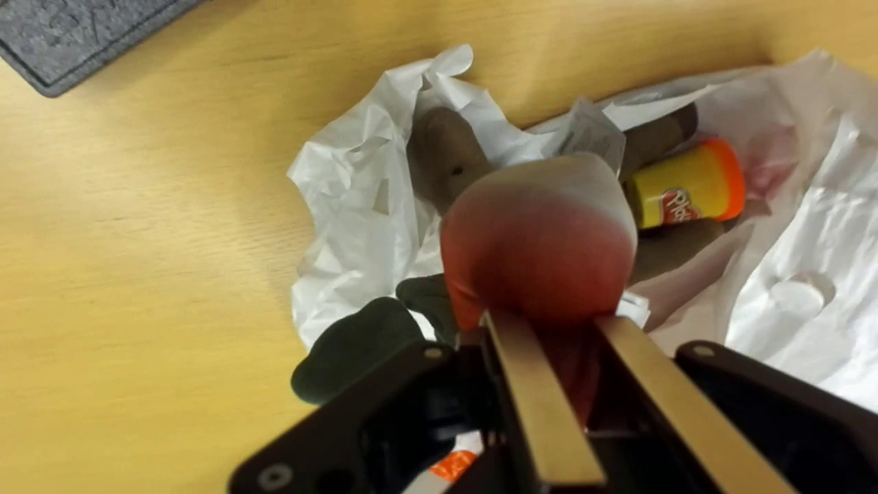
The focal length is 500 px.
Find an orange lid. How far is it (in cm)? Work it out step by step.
Location: (717, 146)
Opposite edges: (719, 139), (733, 217)
Span in pixels = sqrt((733 - 719)^2 + (217 - 139)^2) = 79 px
Physical span ≈ 5.1 cm
Distance = focal length * physical span / span in pixels = 500 * 5.1 / 79 = 32.3 cm
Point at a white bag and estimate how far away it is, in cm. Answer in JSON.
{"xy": [776, 108], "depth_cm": 31.2}
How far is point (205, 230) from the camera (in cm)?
37.0
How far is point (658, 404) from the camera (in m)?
0.094
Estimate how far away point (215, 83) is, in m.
0.305
